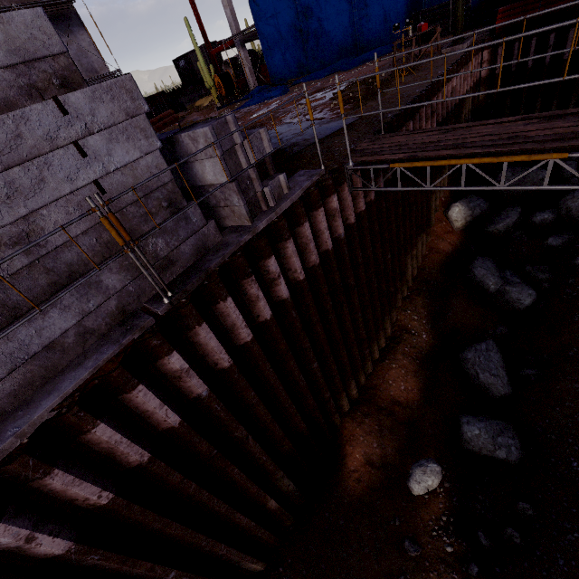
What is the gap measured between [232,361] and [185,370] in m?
0.80

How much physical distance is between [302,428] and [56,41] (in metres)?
7.22

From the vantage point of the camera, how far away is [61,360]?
10.6 ft

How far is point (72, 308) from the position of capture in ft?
10.5

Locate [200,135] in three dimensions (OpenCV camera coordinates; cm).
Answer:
(-120, -207, 388)

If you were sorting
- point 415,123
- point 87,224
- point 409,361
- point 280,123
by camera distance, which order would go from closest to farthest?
point 87,224 < point 415,123 < point 409,361 < point 280,123

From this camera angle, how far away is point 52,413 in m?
2.91

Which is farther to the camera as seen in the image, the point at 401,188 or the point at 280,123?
the point at 280,123

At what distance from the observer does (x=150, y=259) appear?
3.77m

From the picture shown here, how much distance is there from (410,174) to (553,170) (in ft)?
31.6

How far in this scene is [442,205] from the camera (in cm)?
1123

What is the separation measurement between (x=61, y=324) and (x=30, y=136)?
187cm

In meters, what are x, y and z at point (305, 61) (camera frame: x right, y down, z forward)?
(1.16, -16.74, 21.22)

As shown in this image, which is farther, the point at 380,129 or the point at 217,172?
the point at 380,129

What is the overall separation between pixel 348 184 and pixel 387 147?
0.95m

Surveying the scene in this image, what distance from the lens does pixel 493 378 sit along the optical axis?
7.39 m

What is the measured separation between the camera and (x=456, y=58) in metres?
10.2

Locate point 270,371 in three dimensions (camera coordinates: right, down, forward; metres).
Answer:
(-0.33, 1.44, 5.11)

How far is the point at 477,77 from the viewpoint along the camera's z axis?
38.6 feet

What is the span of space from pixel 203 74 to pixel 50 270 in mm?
31272

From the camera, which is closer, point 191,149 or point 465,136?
point 191,149

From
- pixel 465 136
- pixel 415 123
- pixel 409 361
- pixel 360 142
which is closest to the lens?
pixel 465 136

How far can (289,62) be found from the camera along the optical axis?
22.0 metres
